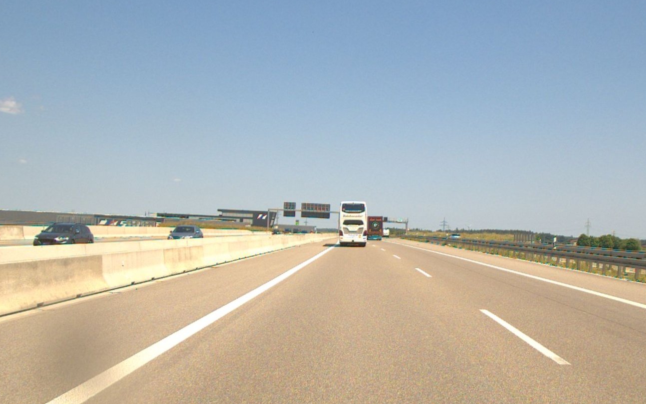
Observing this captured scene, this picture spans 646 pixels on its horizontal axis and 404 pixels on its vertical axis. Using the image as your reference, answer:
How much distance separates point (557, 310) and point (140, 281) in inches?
442

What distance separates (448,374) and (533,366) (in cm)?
112

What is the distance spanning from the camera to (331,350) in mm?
10219

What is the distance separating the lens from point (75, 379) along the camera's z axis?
26.7 feet

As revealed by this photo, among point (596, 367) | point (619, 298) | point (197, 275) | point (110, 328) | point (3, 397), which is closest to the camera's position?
point (3, 397)

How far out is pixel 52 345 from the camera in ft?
34.4

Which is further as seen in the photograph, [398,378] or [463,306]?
[463,306]

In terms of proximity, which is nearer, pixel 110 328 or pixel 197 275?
pixel 110 328

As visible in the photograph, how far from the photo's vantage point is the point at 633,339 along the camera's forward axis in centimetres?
1139

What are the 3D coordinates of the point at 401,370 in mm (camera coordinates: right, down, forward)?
(861, 1767, 8779)

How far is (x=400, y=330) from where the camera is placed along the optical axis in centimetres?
1221

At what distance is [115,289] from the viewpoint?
19.4 meters

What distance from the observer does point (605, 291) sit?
827 inches

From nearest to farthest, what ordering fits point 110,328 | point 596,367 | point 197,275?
point 596,367 < point 110,328 < point 197,275

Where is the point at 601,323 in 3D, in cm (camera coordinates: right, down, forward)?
(472, 197, 1331)

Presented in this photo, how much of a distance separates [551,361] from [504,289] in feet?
39.1

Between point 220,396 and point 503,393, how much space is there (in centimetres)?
263

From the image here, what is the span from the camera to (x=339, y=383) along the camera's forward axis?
316 inches

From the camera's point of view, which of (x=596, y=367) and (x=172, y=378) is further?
(x=596, y=367)

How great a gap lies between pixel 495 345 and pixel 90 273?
10.5 meters

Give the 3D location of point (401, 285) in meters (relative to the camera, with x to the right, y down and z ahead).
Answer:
(2.19, 2.22, 22.36)

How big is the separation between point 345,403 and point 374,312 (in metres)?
7.69

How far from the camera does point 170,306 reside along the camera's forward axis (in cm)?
1566
